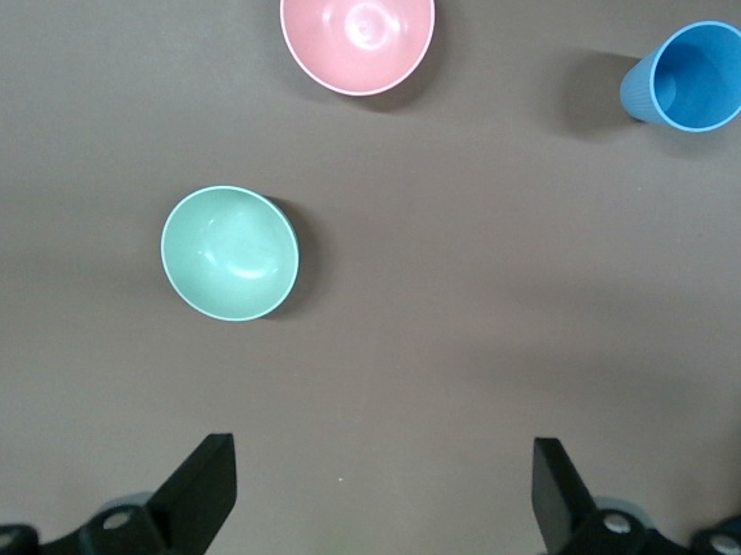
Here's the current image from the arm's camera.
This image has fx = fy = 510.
From the camera's perspective on the wrist, up or down to point at the green bowl at [228, 242]? Answer in a sentence. Answer: Head up to aim at the green bowl at [228, 242].
Horizontally speaking, is the green bowl at [228, 242] right of the tool tip? Answer: Nope
distance camera the green bowl at [228, 242]
No need to be exact. Tell me briefly. Answer: Depth: 21 inches.
